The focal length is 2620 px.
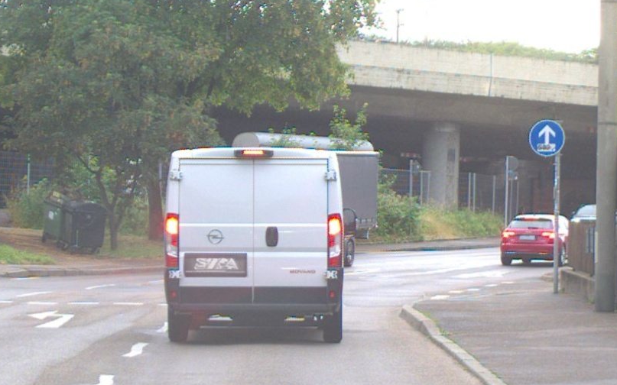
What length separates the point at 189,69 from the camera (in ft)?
233

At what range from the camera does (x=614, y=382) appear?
2325 cm

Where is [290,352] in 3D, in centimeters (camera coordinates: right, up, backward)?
(-19, -167, -2743)

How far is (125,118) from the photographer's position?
2791 inches

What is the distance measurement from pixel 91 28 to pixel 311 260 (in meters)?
45.1

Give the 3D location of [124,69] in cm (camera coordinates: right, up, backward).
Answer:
(-496, 330, -7052)

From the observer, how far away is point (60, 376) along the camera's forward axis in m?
23.6

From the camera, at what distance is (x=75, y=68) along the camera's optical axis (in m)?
71.7

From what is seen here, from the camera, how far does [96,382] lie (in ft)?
73.9

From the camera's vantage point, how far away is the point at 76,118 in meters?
70.9

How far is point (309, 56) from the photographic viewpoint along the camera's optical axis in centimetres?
7744

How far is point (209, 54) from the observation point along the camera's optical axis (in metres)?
71.5

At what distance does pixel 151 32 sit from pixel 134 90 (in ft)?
6.13

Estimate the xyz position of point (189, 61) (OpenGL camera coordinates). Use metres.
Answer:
(-3.25, 3.54, -71.44)
